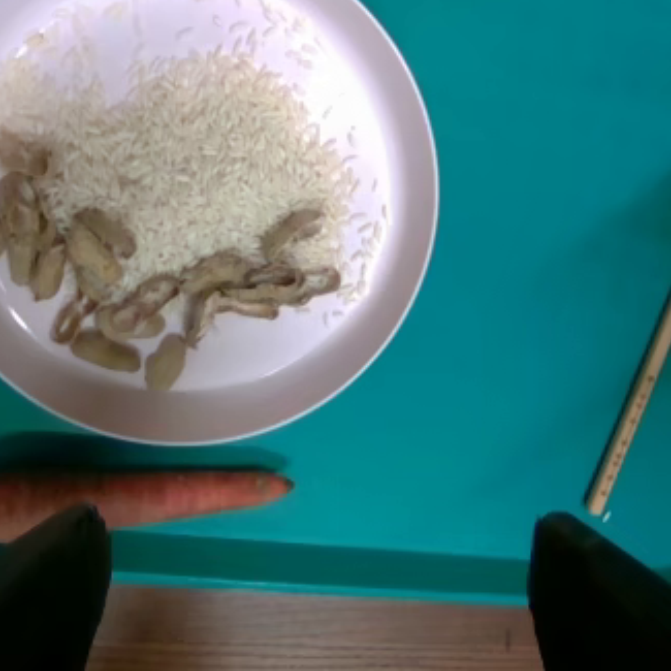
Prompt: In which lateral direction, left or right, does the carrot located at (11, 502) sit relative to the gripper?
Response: Left, that's it.

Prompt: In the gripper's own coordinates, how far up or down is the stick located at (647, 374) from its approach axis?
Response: The gripper's vertical error to the stick located at (647, 374), expressed in its own frame, is 9.5 cm down.

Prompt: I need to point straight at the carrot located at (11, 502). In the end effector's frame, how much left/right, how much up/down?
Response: Move the gripper 11.7 cm left and 10.8 cm down.

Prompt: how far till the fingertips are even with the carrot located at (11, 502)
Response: I'd say 12.3 cm.

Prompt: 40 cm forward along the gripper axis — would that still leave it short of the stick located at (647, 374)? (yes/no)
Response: no

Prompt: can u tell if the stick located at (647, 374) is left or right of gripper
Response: For the stick located at (647, 374), it's right.

